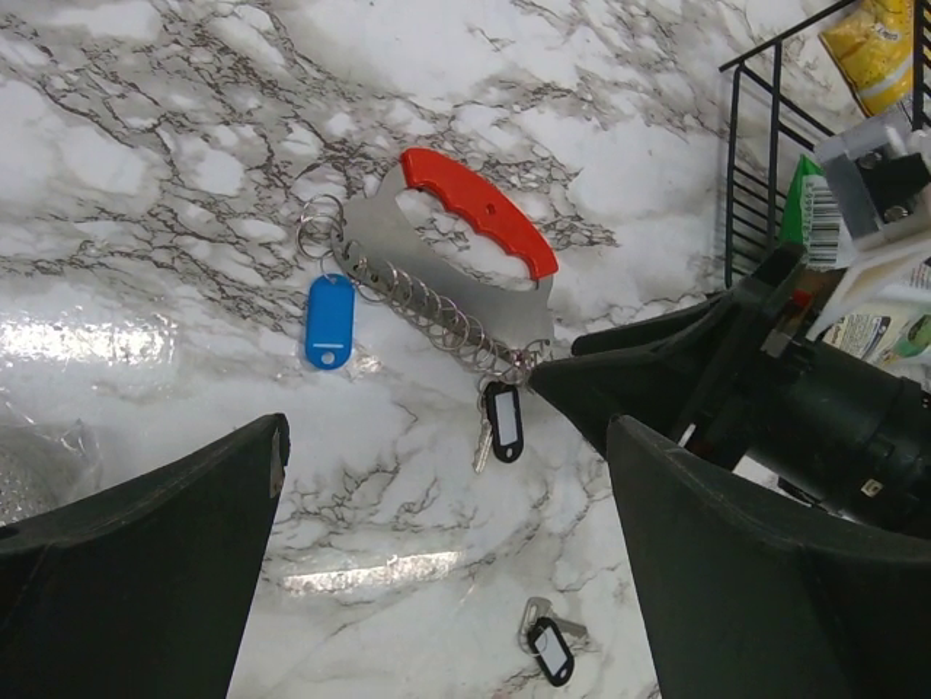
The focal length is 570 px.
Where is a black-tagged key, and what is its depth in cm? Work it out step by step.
Pixel: (502, 401)
Edges: (499, 382), (509, 462)
Apparent size = √((509 − 499)² + (462 − 382)²) = 81 px
Real size ≈ 4.7 cm
Depth = focal length × real size / apparent size = 570 × 4.7 / 81 = 33.1 cm
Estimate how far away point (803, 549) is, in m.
0.064
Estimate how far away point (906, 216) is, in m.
0.182
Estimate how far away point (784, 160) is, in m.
0.461
